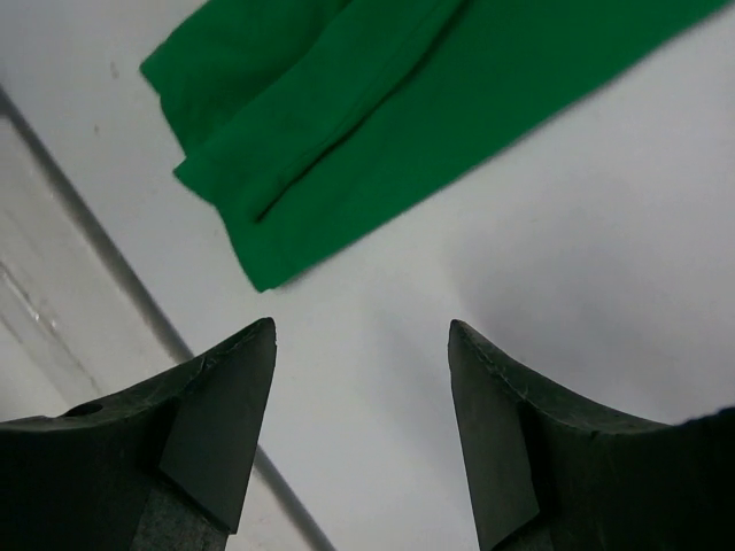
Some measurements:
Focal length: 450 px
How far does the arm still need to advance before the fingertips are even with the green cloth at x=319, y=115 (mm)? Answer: Around 125 mm to go.
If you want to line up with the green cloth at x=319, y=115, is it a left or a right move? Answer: Left, I think.
